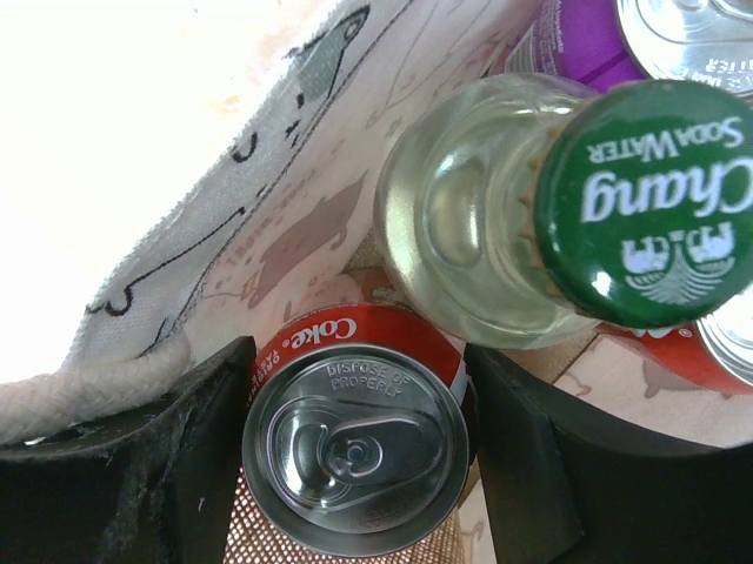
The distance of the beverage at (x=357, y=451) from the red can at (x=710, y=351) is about 82 millimetres.
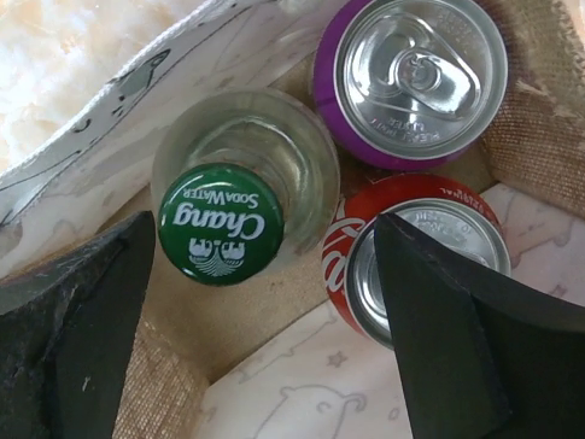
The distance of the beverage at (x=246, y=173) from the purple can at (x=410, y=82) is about 73 millimetres.
